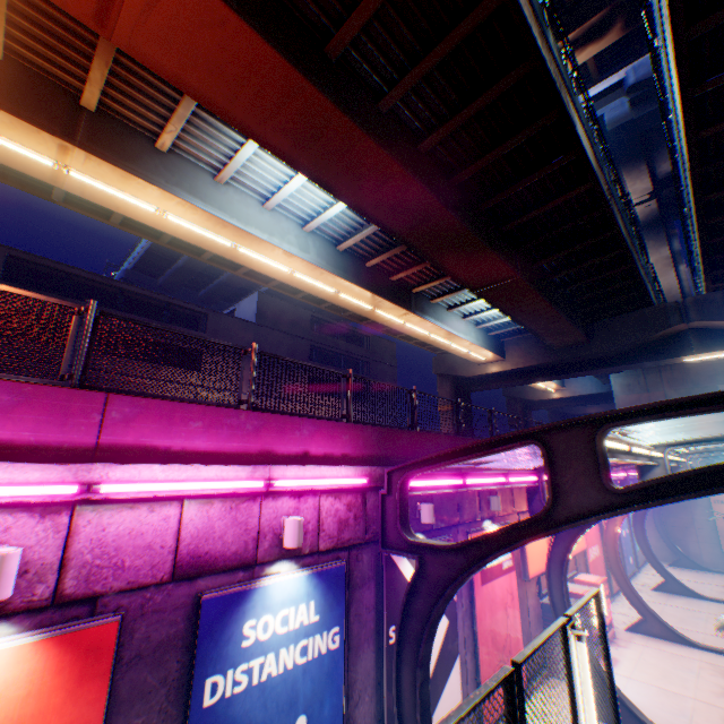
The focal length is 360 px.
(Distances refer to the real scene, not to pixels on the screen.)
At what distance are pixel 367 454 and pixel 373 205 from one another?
7.46m

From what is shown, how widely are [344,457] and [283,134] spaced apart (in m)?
7.63

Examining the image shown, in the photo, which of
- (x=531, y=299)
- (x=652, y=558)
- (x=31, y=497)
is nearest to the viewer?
(x=31, y=497)

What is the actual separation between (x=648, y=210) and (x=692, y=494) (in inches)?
1570

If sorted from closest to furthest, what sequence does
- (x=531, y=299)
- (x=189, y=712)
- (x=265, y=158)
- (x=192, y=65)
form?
(x=189, y=712)
(x=192, y=65)
(x=265, y=158)
(x=531, y=299)

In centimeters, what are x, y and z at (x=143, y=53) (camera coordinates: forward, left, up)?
(697, 422, 594)

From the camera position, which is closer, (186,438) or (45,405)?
(45,405)

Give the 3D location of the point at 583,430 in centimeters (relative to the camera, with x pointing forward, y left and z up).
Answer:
(477, -292, -90)

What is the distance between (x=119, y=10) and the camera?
632cm

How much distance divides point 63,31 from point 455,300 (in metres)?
17.8

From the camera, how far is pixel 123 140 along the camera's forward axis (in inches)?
389

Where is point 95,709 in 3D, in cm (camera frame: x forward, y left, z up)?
(385, 283, -370)

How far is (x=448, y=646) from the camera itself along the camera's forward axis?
8.21 metres

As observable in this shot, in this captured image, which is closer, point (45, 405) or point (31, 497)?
point (31, 497)

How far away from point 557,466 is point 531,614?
9988 millimetres

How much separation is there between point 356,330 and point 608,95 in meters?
27.5

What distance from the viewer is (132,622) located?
170 inches

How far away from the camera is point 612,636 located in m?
14.0

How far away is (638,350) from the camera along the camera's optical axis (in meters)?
22.1

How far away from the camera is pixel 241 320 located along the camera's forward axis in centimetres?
2948

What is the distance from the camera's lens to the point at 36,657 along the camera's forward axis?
11.9ft

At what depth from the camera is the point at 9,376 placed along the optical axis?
4406 mm

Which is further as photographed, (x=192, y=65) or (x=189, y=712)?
(x=192, y=65)
